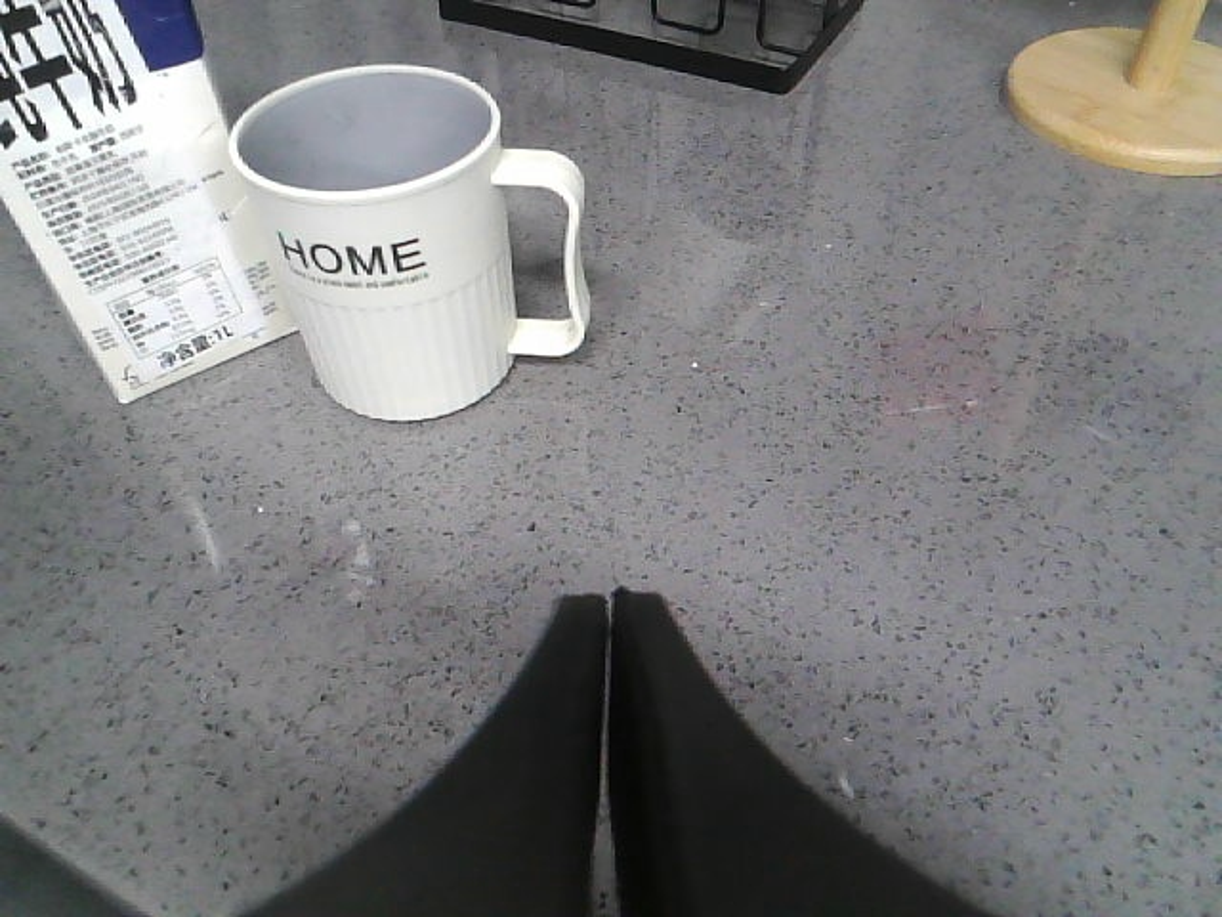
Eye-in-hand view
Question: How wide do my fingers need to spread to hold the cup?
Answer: I'd say 4.0 in.

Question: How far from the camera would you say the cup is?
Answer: Around 13.6 in.

